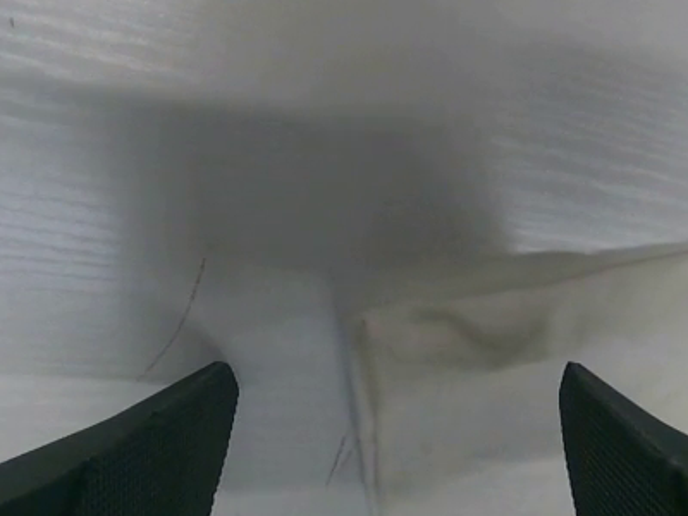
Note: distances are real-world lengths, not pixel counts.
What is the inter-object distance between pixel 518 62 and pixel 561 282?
0.169ft

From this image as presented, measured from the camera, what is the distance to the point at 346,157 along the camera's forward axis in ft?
0.437

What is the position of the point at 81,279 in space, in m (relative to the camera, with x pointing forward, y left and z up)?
(0.140, 0.052, -0.004)

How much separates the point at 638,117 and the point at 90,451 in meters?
0.117

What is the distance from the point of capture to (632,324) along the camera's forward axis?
0.518ft

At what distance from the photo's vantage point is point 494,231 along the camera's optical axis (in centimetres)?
14.3

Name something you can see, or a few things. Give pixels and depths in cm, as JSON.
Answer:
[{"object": "cream shirt", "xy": [644, 379], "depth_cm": 16.6}]

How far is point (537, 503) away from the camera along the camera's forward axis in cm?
18.4

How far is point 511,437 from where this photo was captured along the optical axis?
0.171 meters

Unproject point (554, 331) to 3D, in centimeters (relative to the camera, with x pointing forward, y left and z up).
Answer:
(15.7, -5.0, -1.7)

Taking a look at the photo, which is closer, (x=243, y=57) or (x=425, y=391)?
(x=243, y=57)

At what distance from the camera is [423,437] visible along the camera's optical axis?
168 mm

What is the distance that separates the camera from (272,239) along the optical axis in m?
0.140

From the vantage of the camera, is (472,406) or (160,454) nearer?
(160,454)

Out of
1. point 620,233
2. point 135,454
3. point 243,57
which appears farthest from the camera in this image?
point 620,233

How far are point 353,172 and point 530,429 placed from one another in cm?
8.5

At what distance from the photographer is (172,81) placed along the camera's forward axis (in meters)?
0.124

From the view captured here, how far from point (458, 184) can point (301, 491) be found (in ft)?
0.293
